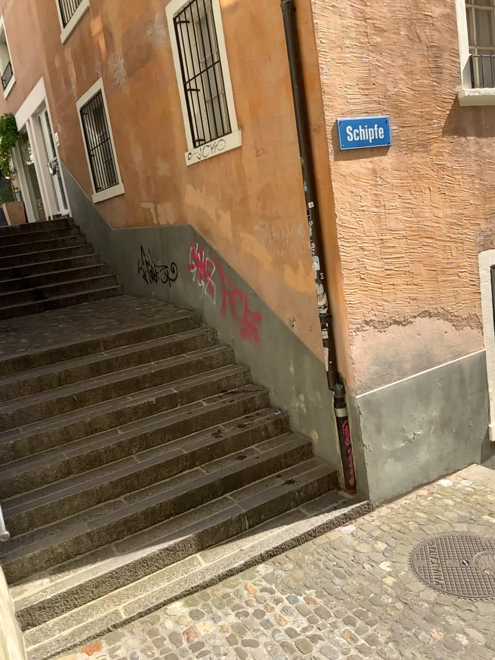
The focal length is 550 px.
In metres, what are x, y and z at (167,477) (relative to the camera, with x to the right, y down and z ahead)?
(-0.65, 1.20, 4.44)

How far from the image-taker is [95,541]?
389 centimetres

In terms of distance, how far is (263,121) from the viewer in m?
4.46

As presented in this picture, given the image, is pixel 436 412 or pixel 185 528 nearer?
pixel 185 528

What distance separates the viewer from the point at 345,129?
3955mm

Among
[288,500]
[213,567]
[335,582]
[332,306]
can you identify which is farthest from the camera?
[288,500]

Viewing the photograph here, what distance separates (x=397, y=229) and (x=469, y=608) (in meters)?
2.65

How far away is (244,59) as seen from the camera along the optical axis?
4.34m

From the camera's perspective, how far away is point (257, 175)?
470cm

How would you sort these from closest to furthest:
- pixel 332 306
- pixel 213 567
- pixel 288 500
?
1. pixel 213 567
2. pixel 332 306
3. pixel 288 500

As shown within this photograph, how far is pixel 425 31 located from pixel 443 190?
3.99ft

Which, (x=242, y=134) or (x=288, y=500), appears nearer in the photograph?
(x=288, y=500)

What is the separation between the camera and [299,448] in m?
4.84

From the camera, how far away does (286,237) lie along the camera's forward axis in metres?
4.50

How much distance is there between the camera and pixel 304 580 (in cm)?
362

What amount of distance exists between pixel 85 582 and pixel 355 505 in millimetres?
2066

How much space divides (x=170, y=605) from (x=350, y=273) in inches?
102

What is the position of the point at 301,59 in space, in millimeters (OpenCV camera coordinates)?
(371, -1877, 3850)

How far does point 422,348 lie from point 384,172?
147 centimetres

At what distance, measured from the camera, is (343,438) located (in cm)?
442

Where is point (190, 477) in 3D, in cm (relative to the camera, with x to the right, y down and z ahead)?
(-46, 119, 441)

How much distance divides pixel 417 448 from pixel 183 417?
2050 millimetres

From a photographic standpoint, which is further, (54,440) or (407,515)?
(54,440)
